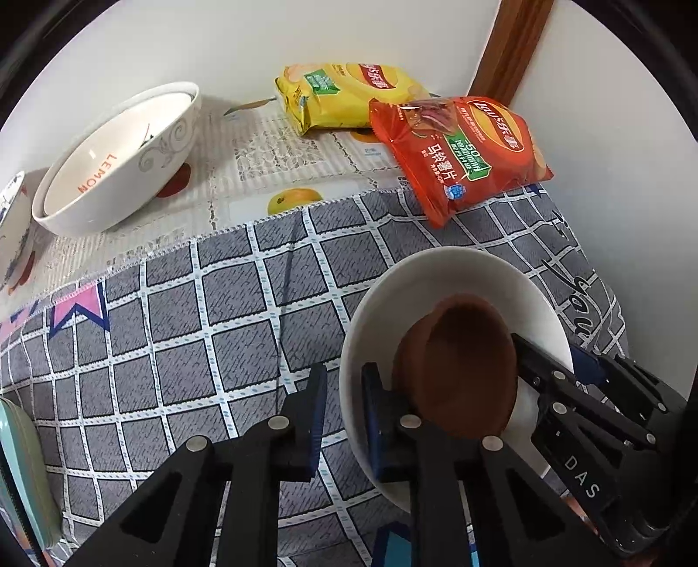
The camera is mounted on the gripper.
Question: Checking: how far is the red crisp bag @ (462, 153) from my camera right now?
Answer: 16.3 cm.

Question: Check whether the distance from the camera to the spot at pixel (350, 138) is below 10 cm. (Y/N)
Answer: N.

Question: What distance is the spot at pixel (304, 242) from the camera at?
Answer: 16.9 cm.

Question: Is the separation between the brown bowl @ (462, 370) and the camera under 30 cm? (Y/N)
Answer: Y.

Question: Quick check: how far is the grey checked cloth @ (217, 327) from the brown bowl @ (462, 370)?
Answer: 13.6 cm.

